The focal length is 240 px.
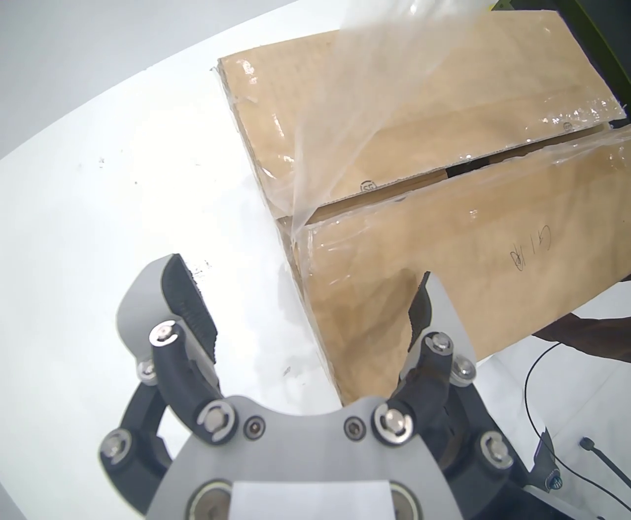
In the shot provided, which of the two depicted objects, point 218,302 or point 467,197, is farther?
point 218,302

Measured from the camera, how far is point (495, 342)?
0.144 meters

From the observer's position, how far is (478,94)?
0.153m

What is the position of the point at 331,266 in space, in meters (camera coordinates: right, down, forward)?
(0.013, 0.002, 0.123)

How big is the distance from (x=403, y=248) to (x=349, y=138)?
2.93 inches

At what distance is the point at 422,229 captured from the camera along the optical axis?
0.445 feet

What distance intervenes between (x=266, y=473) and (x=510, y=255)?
0.179 meters

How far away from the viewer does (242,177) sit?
30.3 cm

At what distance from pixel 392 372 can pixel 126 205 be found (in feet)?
1.126

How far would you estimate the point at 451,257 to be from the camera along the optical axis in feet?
0.455

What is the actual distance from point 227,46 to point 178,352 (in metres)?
0.411

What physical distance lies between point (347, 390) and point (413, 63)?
0.215 meters

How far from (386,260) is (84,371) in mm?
374

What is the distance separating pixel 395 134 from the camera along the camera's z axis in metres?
0.145

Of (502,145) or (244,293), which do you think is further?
(244,293)

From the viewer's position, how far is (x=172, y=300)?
0.269 ft

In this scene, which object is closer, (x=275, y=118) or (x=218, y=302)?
(x=275, y=118)

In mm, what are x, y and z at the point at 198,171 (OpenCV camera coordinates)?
(-139, -117, 298)

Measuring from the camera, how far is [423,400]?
0.061 m

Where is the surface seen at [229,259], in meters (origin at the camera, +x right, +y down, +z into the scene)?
(-0.096, -0.003, 0.296)

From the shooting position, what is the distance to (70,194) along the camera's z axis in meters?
0.280
